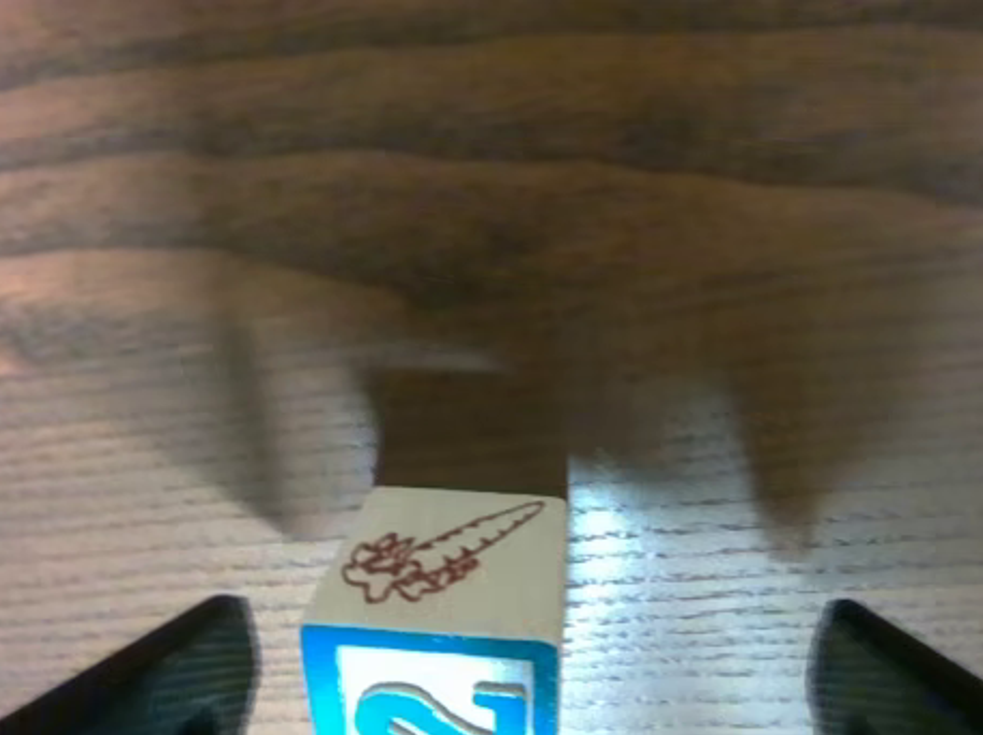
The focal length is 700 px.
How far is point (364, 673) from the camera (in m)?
0.077
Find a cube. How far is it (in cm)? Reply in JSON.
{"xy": [433, 620], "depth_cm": 7.7}
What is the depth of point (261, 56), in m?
0.083
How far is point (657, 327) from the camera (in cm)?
9.2
